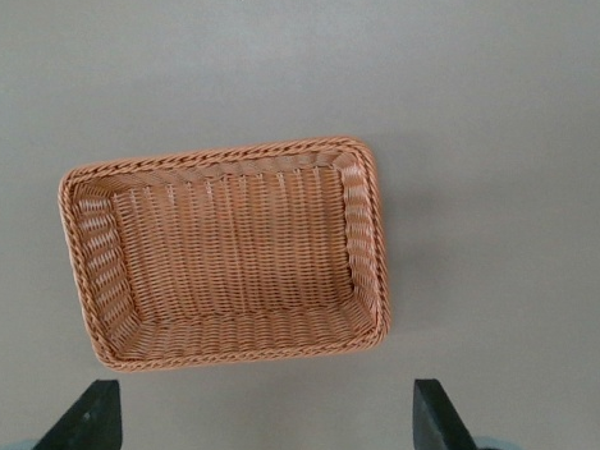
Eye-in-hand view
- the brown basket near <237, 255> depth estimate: 59.8 centimeters
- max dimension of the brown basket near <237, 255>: 34.1 centimeters
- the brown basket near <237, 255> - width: 23.9 centimeters
